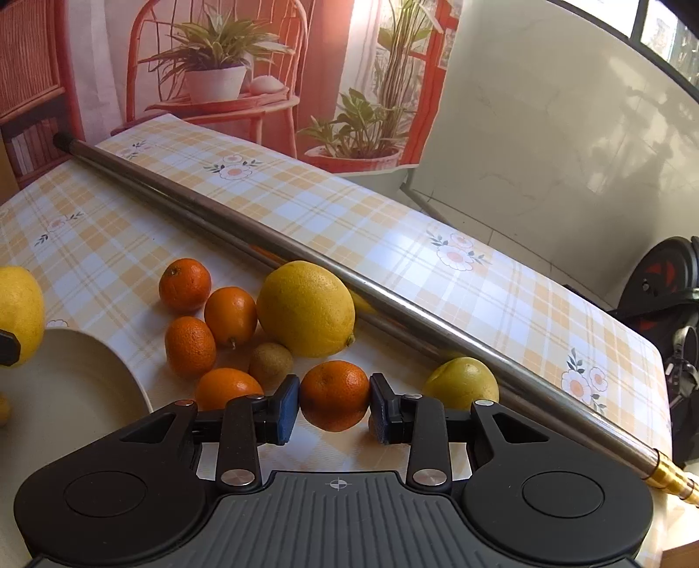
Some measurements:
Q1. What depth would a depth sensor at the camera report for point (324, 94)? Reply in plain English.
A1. I'd say 0.723 m.

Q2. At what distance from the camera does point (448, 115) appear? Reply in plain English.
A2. I'd say 1.002 m.

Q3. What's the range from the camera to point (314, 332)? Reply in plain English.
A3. Around 0.184 m.

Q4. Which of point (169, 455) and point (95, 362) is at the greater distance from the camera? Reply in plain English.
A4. point (95, 362)

